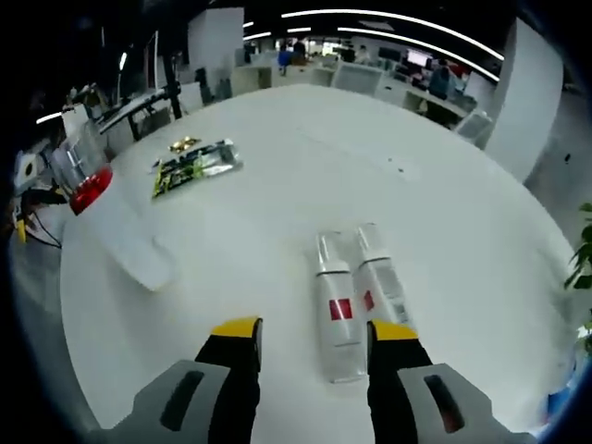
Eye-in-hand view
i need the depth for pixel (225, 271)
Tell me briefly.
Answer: Pixel (225, 271) lies at roughly 17.1 cm from the camera.
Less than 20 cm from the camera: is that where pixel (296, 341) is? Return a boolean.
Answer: True
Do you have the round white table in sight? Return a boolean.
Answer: True
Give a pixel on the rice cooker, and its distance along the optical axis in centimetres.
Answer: I can't see the rice cooker here.
